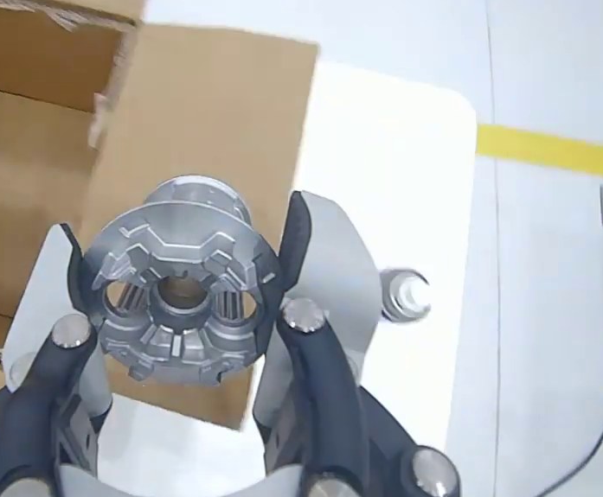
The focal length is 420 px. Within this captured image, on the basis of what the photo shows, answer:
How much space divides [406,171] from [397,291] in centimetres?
17.1

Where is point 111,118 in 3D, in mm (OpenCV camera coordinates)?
(-123, -80, 248)

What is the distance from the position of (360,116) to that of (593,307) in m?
1.021

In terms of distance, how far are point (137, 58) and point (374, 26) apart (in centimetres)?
110.0

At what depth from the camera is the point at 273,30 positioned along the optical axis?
1118 mm

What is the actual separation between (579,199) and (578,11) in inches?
24.10

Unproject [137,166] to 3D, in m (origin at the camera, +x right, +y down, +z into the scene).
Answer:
(-0.103, -0.047, 0.247)

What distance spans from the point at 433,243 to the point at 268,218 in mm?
258

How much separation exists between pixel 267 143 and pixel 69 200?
0.231 metres

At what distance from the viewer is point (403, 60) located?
1195 mm

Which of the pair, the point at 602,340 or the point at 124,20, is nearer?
the point at 124,20

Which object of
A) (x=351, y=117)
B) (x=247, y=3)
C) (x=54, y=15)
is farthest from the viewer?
(x=247, y=3)

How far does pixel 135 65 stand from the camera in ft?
0.831

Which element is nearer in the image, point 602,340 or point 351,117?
point 351,117

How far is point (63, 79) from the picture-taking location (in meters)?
0.329

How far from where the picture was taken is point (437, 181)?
1.582 ft

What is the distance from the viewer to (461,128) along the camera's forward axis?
0.500 meters

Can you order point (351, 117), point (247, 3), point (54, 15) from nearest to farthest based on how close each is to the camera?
point (54, 15)
point (351, 117)
point (247, 3)

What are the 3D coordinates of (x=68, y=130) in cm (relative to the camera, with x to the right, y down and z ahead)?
(-23.5, -11.2, 37.7)

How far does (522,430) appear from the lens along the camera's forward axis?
1117 mm

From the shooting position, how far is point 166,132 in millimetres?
253

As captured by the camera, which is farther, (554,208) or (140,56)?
(554,208)

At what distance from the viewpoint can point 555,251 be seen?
3.973 feet
